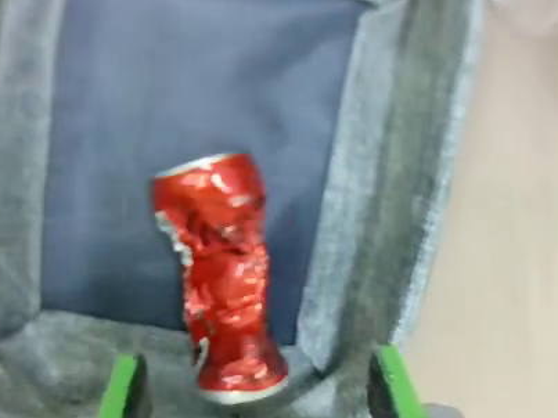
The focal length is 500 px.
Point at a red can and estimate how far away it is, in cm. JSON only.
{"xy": [225, 277], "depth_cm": 23.2}
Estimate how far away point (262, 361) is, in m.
0.234
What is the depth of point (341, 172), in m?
0.275
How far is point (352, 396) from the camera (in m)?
0.262
